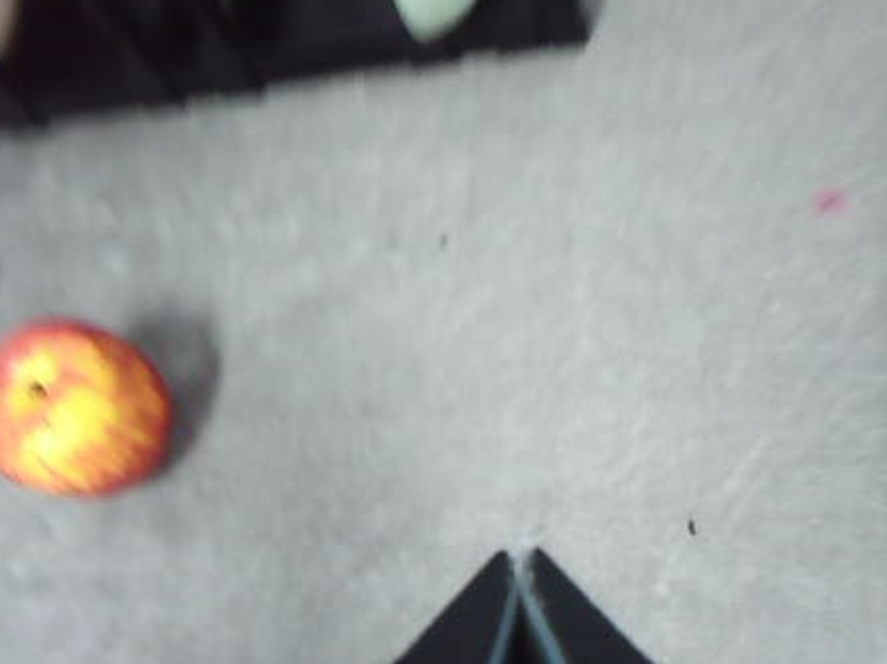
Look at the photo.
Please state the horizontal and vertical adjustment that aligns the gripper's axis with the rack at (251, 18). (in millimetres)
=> It's 134 mm to the left and 88 mm up in the gripper's frame.
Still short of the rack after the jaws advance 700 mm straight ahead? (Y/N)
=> N
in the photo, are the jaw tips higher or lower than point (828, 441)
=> In the photo, the jaw tips appear lower than point (828, 441).
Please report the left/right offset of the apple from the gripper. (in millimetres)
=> Roughly 180 mm to the left for the apple.
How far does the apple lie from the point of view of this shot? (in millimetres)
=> Approximately 356 mm.
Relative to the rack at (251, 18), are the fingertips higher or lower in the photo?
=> In the photo, the fingertips appear lower than the rack at (251, 18).
